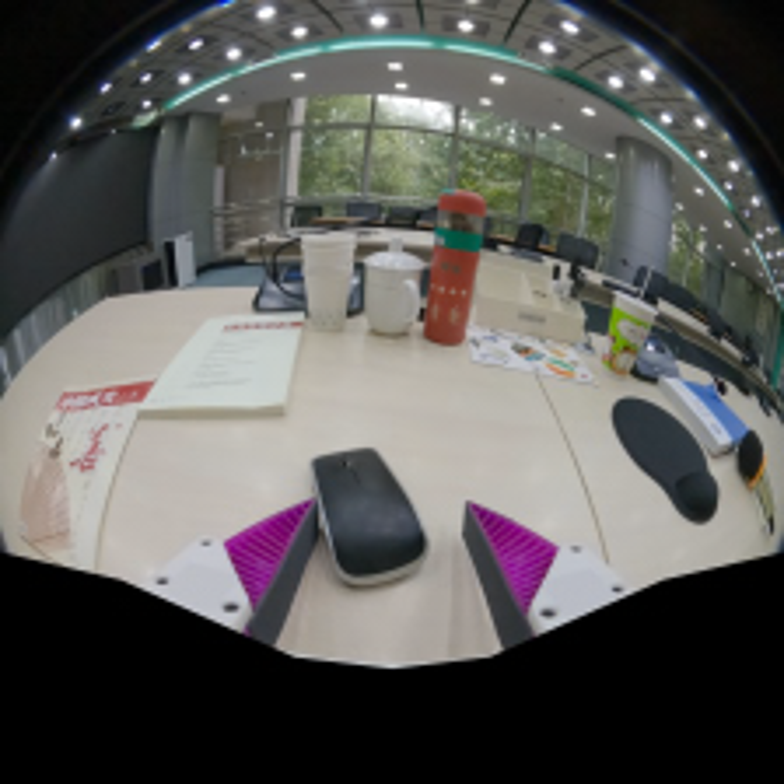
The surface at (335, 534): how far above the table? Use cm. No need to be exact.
3 cm

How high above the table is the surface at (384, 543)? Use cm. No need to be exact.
3 cm

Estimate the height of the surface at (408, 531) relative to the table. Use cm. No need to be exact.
3 cm

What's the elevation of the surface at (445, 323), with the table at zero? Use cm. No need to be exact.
3 cm

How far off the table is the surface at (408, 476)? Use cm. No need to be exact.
0 cm

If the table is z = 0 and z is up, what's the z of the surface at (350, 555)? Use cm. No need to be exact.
3 cm

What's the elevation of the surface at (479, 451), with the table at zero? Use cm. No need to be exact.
0 cm

